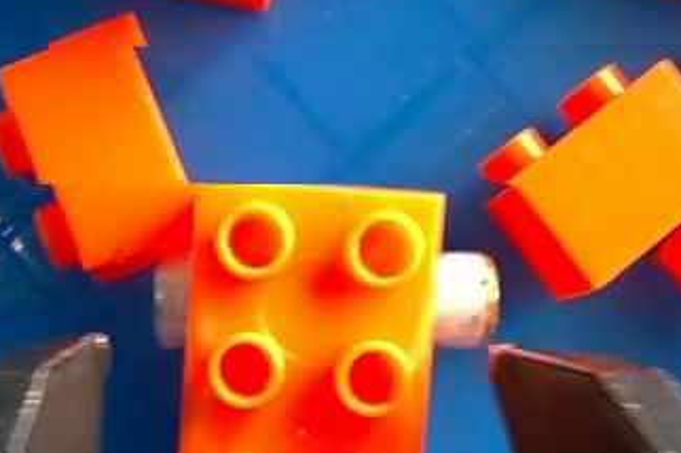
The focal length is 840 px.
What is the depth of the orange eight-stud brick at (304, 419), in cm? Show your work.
Real size ~ 3.1 cm
Opposite edges: (182, 412), (425, 426)
Size in the image = sqrt((425 - 182)**2 + (426 - 412)**2) = 243 px
Depth = focal length * real size / size in the image = 840 * 3.1 / 243 = 10.7 cm
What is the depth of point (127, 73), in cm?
11.6
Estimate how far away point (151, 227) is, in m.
0.114
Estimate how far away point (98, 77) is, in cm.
11.6
